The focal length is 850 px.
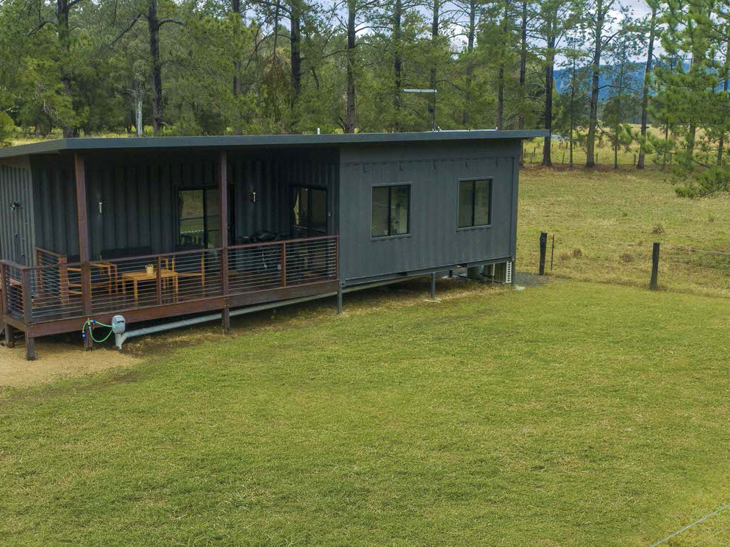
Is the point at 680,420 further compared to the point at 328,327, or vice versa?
the point at 328,327

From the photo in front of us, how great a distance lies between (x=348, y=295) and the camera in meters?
17.3

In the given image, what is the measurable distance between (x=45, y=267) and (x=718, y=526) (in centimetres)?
915

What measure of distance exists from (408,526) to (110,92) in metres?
43.5

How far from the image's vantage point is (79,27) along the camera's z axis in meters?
41.2

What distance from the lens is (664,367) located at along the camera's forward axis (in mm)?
12177

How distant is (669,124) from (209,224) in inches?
495

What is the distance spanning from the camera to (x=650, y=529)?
23.7ft

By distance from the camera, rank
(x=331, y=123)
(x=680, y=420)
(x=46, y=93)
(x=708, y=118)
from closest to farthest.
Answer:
(x=680, y=420) → (x=708, y=118) → (x=46, y=93) → (x=331, y=123)

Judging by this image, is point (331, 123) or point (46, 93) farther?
point (331, 123)

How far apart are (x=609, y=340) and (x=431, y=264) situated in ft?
14.6

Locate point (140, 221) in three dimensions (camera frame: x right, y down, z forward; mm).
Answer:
(-3902, -897, 14650)

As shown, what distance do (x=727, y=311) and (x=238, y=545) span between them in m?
12.1

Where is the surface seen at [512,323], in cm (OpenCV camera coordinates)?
(255, 86, 1485)

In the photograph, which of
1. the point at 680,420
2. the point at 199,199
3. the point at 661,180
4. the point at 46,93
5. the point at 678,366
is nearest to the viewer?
the point at 680,420

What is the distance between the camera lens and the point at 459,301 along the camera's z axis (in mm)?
16752

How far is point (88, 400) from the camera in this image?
34.1ft

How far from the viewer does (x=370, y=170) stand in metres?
15.7

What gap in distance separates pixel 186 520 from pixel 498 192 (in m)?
12.2

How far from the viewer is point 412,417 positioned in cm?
995

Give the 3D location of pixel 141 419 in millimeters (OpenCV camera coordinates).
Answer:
(-2581, 1684, 9722)

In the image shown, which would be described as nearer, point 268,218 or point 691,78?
point 268,218

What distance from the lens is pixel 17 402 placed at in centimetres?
1026
